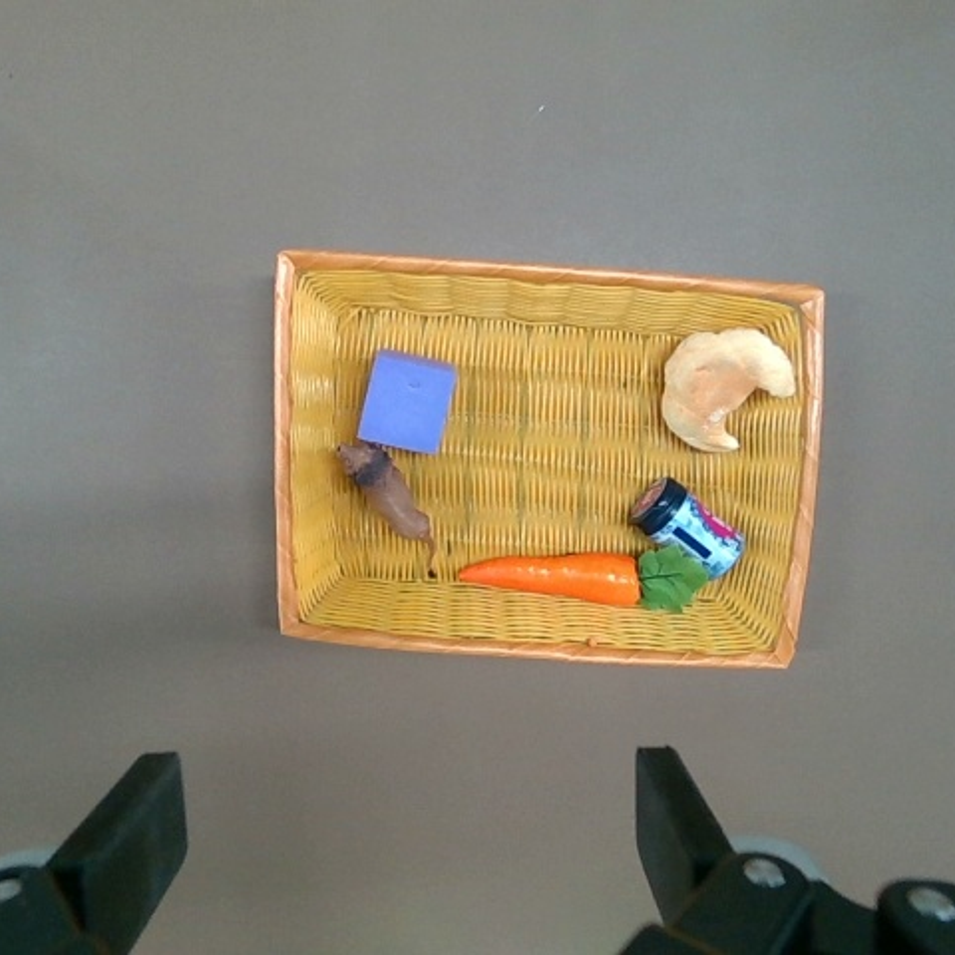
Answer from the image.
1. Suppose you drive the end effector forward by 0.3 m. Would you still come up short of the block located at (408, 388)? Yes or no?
Yes
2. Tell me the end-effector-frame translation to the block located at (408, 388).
Move 2.5 cm to the left, 8.0 cm up and 40.2 cm forward.
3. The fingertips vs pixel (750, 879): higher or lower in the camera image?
The fingertips are higher in the camera image.
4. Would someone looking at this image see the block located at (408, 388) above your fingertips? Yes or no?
Yes.
